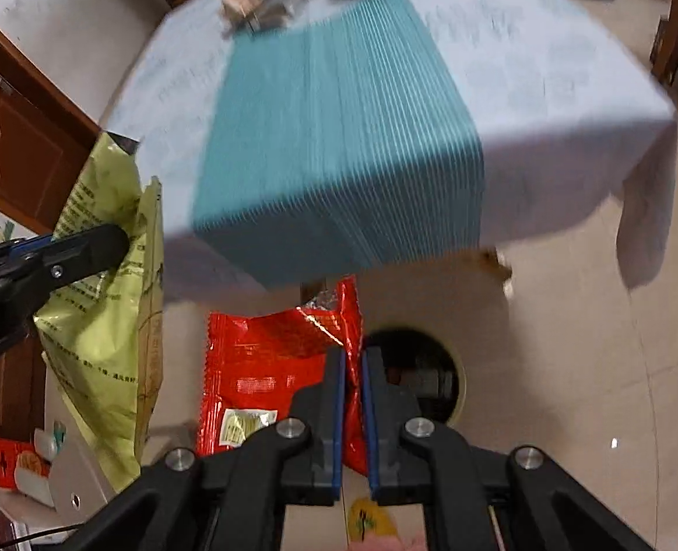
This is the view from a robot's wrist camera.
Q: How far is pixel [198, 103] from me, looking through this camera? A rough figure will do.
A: 13 inches
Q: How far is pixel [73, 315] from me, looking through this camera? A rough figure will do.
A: 5 inches
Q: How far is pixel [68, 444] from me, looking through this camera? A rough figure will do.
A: 42 inches
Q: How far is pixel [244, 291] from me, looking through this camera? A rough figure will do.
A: 14 inches
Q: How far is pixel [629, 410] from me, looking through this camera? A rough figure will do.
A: 22 inches
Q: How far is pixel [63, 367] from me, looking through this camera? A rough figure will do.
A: 5 inches
